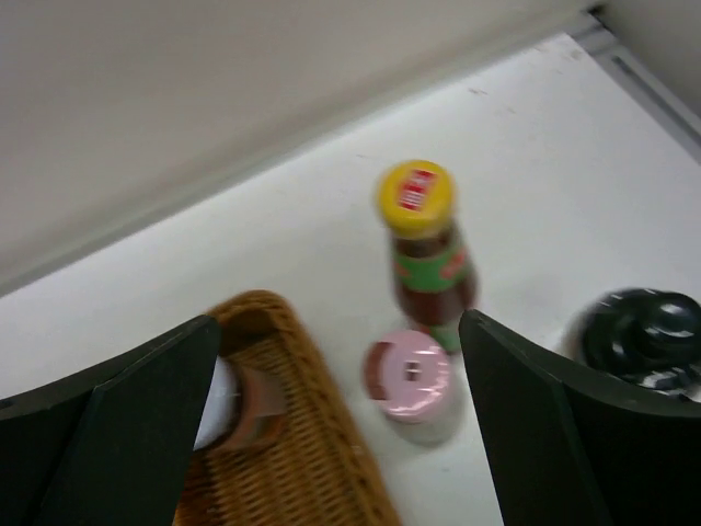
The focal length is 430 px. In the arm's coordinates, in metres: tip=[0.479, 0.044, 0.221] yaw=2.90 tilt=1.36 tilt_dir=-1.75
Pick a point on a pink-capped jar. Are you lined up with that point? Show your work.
Pink-capped jar: pixel (408, 372)
Spot straight below the gripper: (390, 380)
Gap right in the picture ~ 0.009 m
Gap up in the picture ~ 0.003 m
Picture right, in the arm's axes = (cos(yaw), sin(yaw)) = (cos(2.90), sin(2.90)) = (-0.971, 0.239)
Picture up, in the arm's axes = (-sin(yaw), cos(yaw)) = (-0.239, -0.971)
Move = gap right * picture right + gap up * picture up = 0.009 * (-0.971, 0.239) + 0.003 * (-0.239, -0.971) = (-0.009, -0.001) m
Target = tip + move = (0.479, 0.044) + (-0.009, -0.001) = (0.470, 0.043) m
Distance to move = sqrt((-0.009)**2 + (-0.001)**2) = 0.009 m
Lined up (within 0.02 m)? 0.009 < 0.02, so yes
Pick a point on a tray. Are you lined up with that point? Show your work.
Tray: pixel (318, 477)
Spot straight below the gripper: (390, 380)
Gap right in the picture ~ -0.075 m
Gap up in the picture ~ -0.043 m
Picture right, in the arm's axes = (cos(yaw), sin(yaw)) = (cos(2.90), sin(2.90)) = (-0.971, 0.239)
Picture up, in the arm's axes = (-sin(yaw), cos(yaw)) = (-0.239, -0.971)
Move = gap right * picture right + gap up * picture up = -0.075 * (-0.971, 0.239) + (-0.043) * (-0.239, -0.971) = (0.083, 0.024) m
Target = tip + move = (0.479, 0.044) + (0.083, 0.024) = (0.562, 0.068) m
Distance to move = sqrt(0.083**2 + 0.024**2) = 0.086 m
Lined up (within 0.02 m)? 0.086 >= 0.02, so no
